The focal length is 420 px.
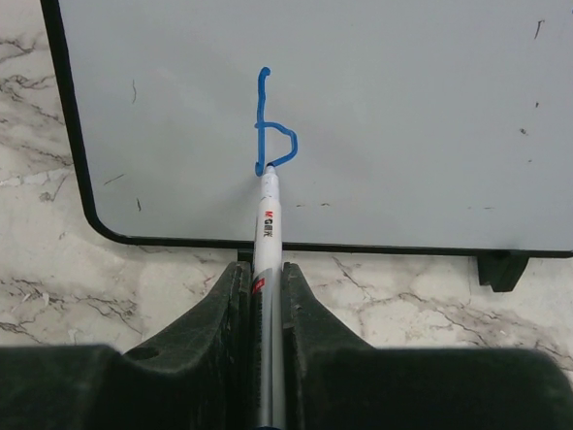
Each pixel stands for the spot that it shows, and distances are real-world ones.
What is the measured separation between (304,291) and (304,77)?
0.099 metres

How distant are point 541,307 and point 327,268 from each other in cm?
15.0

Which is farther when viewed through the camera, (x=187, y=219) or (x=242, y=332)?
(x=187, y=219)

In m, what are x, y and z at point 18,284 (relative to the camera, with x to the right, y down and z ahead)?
(-0.143, 0.037, 0.221)

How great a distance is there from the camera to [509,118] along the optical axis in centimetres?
19.6

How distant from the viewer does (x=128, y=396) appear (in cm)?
3.3

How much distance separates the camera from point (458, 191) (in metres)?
0.220

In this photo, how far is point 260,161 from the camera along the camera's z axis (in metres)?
0.198

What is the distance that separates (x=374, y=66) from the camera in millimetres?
175

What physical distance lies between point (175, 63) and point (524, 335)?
0.865 feet

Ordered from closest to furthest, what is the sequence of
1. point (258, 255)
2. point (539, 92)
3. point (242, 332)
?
point (242, 332) → point (258, 255) → point (539, 92)

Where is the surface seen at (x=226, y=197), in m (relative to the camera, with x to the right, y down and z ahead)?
(-0.030, -0.009, 0.209)

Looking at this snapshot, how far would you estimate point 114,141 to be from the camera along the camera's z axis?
0.183 meters

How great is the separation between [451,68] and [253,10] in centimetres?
8.6

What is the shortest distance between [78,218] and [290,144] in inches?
5.23

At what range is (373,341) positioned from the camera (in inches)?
9.87

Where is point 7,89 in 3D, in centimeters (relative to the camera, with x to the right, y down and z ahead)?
(-16.9, -7.6, 25.1)

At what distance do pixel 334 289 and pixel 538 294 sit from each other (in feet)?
0.474

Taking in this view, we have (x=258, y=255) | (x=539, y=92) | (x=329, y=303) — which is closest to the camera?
(x=258, y=255)

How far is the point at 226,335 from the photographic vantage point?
0.085 metres

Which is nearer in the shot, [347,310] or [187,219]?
[187,219]

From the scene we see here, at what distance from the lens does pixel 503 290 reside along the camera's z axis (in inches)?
10.27

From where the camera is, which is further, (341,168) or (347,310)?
(347,310)
